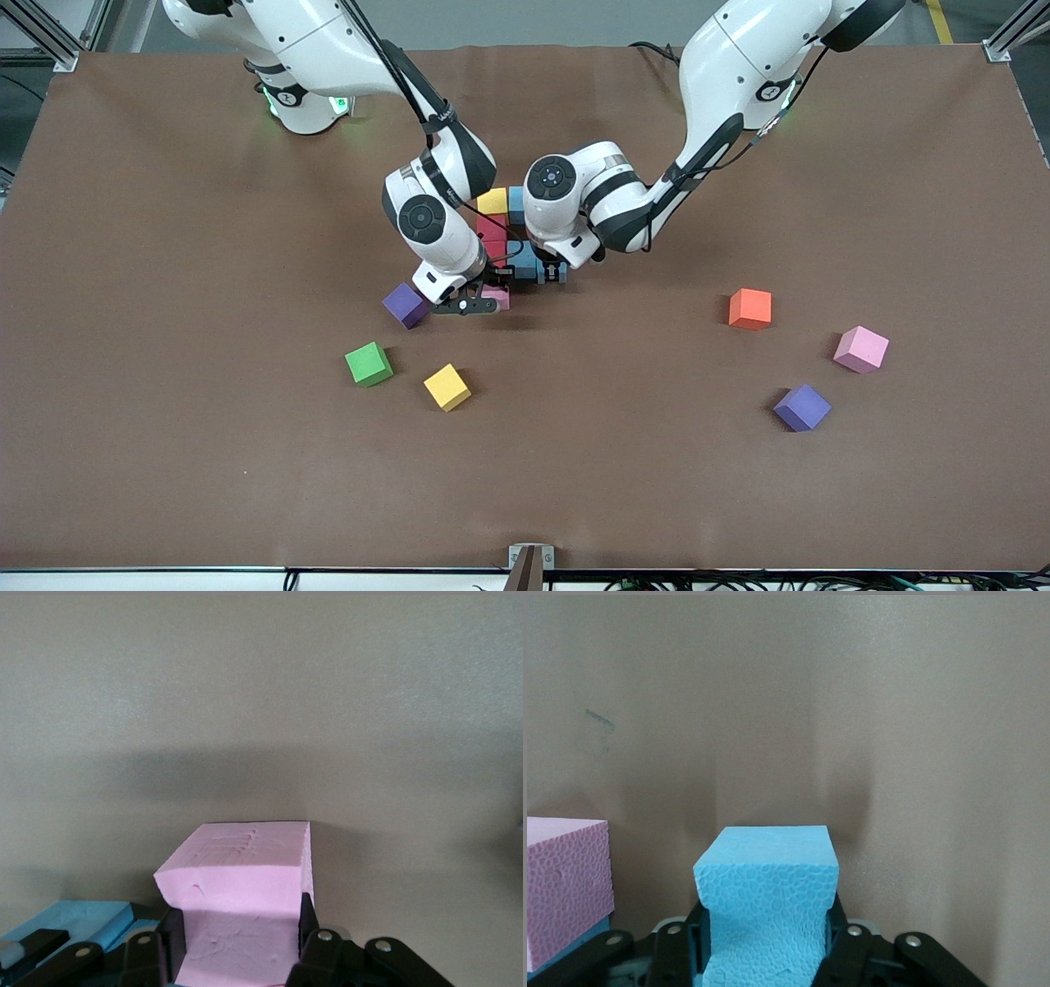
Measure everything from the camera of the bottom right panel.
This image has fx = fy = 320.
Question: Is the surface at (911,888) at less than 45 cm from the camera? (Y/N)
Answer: Y.

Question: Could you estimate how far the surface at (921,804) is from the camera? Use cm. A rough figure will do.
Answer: It's roughly 18 cm from the lens.

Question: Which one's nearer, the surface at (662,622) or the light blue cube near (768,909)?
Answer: The light blue cube near (768,909), by the look of it.

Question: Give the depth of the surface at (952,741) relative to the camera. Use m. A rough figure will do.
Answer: Maybe 0.17 m.

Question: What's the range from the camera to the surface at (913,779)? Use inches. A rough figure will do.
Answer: The surface at (913,779) sits about 7 in away.

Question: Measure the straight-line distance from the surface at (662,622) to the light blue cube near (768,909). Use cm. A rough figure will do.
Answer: Roughly 16 cm in a straight line.

